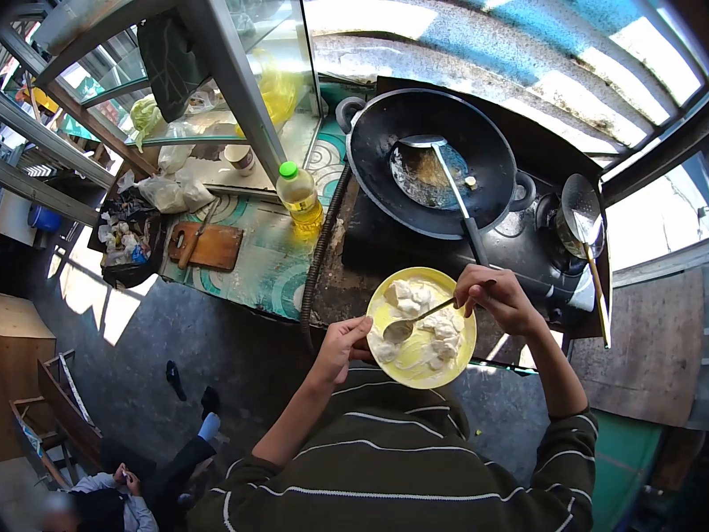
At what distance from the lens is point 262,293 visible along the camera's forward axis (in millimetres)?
632

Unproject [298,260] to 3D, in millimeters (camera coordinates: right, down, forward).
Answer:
(-136, -14, 650)

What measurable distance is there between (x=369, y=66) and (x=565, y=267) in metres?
0.70

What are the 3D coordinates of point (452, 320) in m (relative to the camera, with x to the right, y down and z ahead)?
(0.154, 0.084, 0.404)

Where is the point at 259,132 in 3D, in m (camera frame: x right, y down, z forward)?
(-0.155, -0.223, 0.395)

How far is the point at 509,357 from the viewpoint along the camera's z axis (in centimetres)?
59.3

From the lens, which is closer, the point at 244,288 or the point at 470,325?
the point at 470,325

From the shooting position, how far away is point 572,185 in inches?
18.81

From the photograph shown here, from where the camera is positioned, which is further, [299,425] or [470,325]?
[470,325]

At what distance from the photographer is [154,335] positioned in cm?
129.4

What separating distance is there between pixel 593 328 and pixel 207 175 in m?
1.21

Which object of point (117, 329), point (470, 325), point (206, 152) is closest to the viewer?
point (470, 325)

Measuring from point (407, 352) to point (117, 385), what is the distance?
1.98 meters

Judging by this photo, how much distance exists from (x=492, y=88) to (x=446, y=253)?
41.4 cm

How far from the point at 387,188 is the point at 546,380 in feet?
1.44

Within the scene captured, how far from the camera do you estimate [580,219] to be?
1.668 feet

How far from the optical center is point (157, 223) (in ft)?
1.86

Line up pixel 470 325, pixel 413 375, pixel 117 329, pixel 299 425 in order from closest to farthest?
pixel 299 425, pixel 413 375, pixel 470 325, pixel 117 329

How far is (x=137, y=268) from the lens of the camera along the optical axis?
535 mm

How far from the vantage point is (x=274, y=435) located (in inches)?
12.81

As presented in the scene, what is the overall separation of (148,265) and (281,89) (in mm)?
544

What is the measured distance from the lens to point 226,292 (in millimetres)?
629

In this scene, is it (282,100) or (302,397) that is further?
(282,100)
